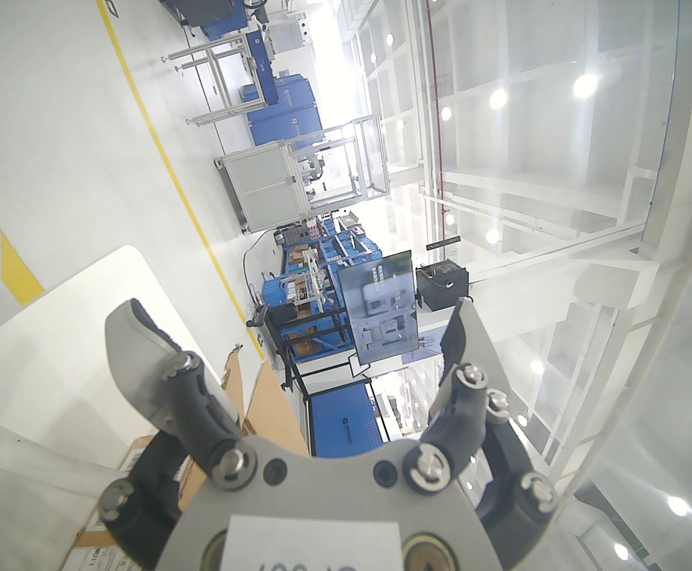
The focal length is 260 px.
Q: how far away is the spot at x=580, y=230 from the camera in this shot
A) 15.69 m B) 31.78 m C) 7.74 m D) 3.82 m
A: D)
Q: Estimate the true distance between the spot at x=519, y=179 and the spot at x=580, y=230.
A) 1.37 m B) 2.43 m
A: A)
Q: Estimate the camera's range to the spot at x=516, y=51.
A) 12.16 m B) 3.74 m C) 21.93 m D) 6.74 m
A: B)
